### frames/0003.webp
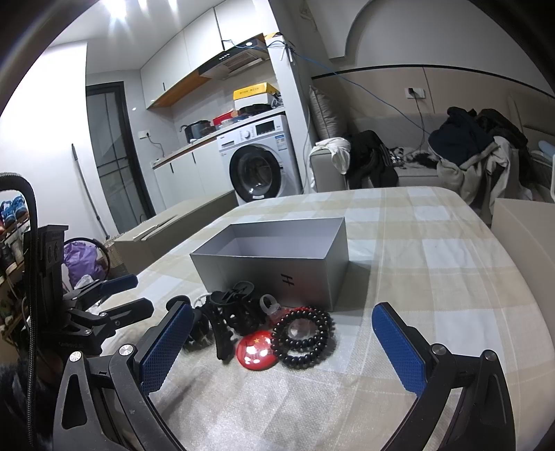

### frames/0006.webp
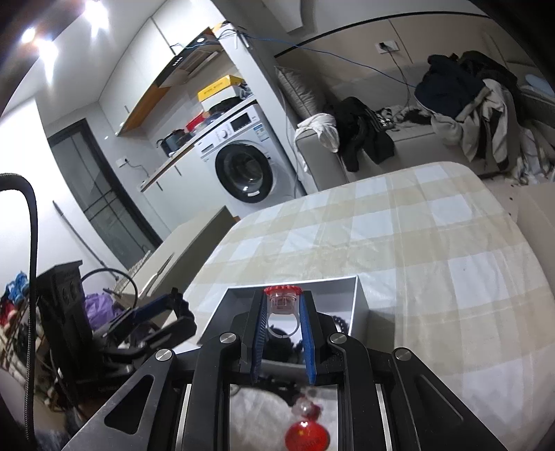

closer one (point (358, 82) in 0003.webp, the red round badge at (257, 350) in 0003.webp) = red round badge at (257, 350) in 0003.webp
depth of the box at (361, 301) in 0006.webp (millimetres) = 198
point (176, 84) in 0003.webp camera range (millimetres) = 1590
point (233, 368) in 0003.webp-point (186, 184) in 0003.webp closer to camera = point (233, 368) in 0003.webp
